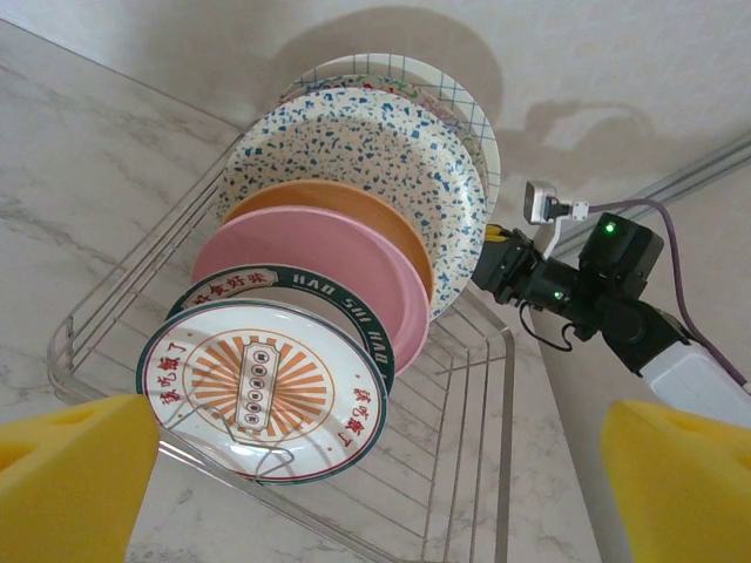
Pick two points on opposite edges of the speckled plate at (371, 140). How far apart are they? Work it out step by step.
Real size ≈ 23.6 cm
Edge pixels: (251, 129), (482, 238)
Size in the image = √((482 - 251)² + (238 - 129)²) = 255 px
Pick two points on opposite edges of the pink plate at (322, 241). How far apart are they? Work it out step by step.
Real size ≈ 17.9 cm
Edge pixels: (222, 227), (428, 320)
Size in the image = √((428 - 222)² + (320 - 227)²) = 226 px
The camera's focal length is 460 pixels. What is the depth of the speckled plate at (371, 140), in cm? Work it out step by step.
Distance from the camera = focal length × real size / size in the image = 460 × 23.6 / 255 = 42.6 cm
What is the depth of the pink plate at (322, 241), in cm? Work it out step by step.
Distance from the camera = focal length × real size / size in the image = 460 × 17.9 / 226 = 36.4 cm
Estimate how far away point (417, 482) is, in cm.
52.1
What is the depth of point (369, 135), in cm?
40.6
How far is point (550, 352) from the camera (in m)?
0.89
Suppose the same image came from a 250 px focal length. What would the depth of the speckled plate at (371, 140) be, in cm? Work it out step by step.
Distance from the camera = focal length × real size / size in the image = 250 × 23.6 / 255 = 23.1 cm
